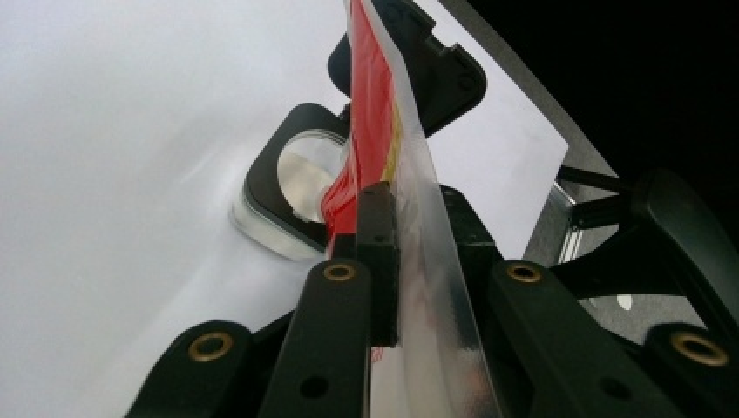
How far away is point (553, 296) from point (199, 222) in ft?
0.799

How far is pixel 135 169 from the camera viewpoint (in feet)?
0.812

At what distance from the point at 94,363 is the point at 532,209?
1.322ft

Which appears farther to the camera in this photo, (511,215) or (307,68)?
(511,215)

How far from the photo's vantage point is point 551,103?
144.6cm

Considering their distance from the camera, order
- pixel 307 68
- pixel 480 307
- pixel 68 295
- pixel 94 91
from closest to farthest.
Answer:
pixel 480 307 < pixel 68 295 < pixel 94 91 < pixel 307 68

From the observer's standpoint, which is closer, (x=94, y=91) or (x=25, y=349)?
(x=25, y=349)

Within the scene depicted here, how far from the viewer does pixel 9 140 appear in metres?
0.221

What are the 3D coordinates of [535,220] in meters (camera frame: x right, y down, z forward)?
(0.183, 0.012, 0.414)

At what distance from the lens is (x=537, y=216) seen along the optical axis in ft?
1.372

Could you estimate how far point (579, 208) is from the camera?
4.958 ft

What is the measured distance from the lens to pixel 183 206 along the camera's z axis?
0.843 feet

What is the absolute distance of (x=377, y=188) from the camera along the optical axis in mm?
119

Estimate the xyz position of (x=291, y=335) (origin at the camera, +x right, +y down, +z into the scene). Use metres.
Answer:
(-0.012, 0.020, 0.060)

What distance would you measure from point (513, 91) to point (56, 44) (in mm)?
420

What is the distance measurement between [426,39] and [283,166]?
0.158m

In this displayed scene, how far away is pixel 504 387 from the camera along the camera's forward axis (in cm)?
7.0
